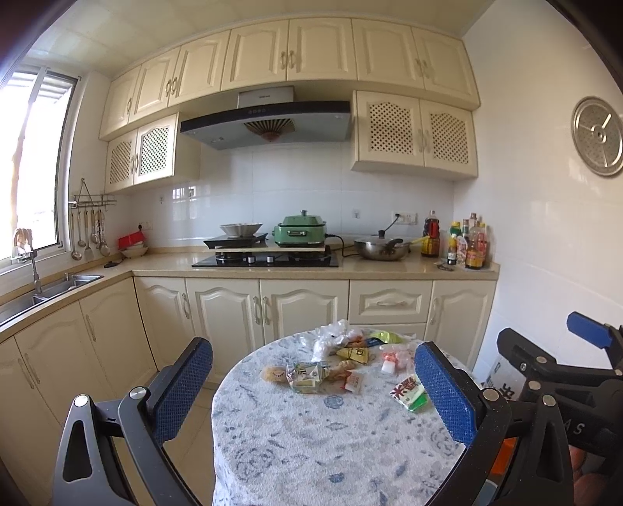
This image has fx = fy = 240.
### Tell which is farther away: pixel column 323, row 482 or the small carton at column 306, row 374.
The small carton at column 306, row 374 is the more distant one.

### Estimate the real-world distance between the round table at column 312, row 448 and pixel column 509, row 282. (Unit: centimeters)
The distance is about 115.0 centimeters.

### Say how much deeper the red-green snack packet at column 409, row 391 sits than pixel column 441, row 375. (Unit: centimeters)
31.0 centimeters.

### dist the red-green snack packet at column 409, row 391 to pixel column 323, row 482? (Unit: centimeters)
23.8 centimeters or so.

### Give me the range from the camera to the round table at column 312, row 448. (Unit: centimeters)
That's 29.7 centimeters.

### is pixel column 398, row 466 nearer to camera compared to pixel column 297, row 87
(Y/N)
Y

